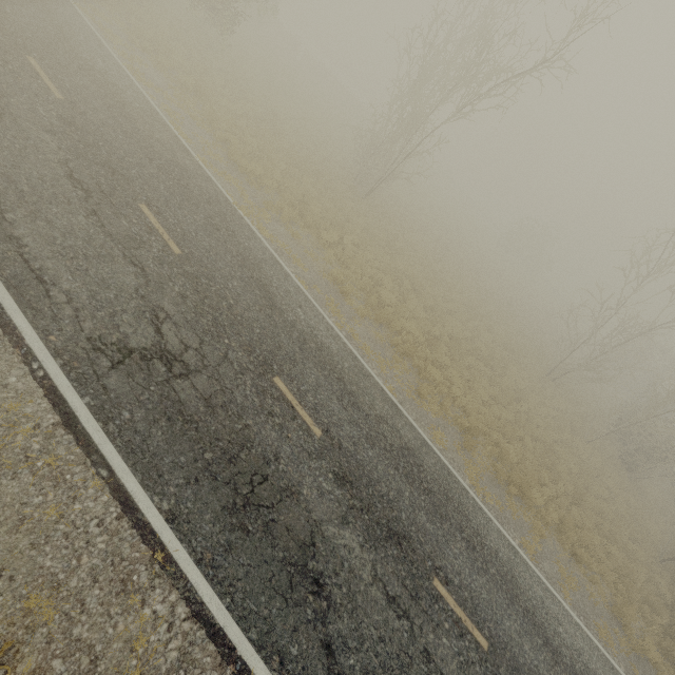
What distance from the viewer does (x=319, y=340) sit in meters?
10.3

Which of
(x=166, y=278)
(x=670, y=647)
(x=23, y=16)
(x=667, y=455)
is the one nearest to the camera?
(x=166, y=278)

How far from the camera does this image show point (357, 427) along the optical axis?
8992 mm

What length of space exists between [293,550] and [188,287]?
6203 millimetres

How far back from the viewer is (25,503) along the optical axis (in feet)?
15.1

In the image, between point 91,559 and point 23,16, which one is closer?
point 91,559

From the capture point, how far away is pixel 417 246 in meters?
22.6

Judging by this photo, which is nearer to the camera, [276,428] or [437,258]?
[276,428]

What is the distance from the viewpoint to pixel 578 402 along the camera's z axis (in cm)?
2445

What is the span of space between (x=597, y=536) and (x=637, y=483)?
43.6 ft

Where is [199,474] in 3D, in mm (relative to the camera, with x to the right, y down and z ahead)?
(-2434, 2415, 5969)

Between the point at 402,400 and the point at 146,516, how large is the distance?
26.8ft

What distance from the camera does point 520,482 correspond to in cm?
1220

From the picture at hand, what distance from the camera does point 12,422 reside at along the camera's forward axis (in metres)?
5.00

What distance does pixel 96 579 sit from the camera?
15.0 ft

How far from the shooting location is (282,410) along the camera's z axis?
779cm

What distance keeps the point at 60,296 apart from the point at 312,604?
7.19 meters

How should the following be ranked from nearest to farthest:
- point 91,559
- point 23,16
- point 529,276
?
point 91,559, point 23,16, point 529,276

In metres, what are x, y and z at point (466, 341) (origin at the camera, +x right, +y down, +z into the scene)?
(7.38, 0.21, 19.27)

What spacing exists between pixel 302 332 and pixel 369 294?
5.93 m
